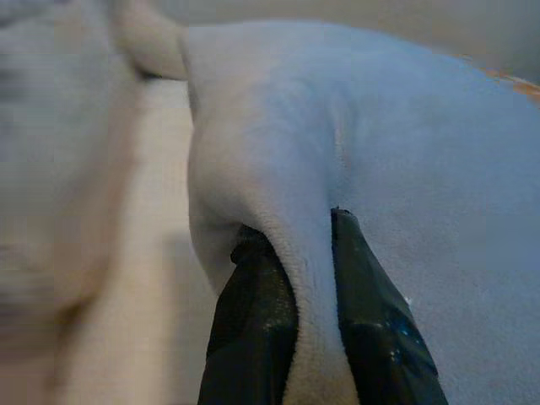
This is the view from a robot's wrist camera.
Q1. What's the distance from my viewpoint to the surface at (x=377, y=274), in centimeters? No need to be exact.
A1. 6cm

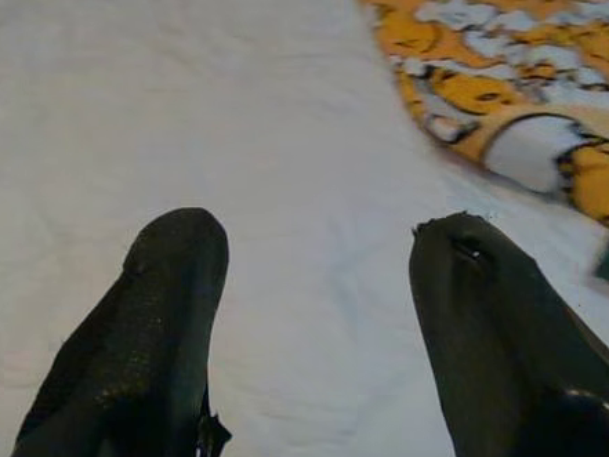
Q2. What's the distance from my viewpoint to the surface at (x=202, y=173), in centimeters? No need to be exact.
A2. 53cm

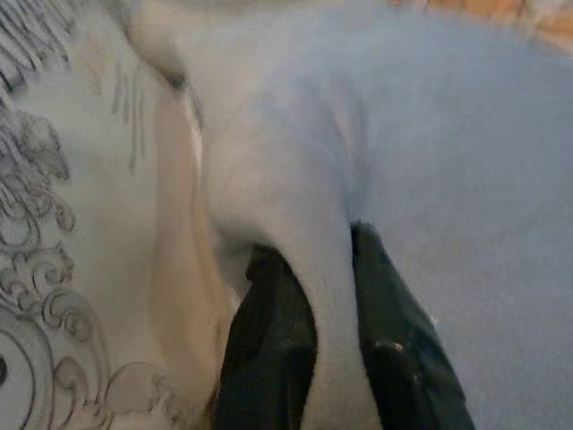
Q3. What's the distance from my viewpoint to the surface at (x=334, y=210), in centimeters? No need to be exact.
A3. 8cm

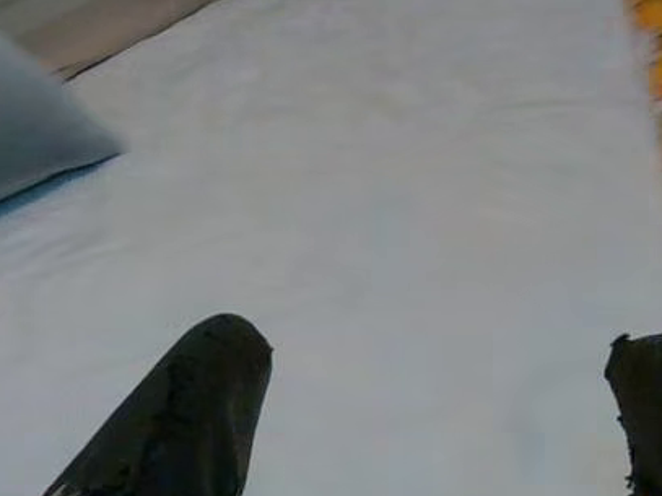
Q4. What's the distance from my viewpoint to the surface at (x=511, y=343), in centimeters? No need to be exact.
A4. 39cm

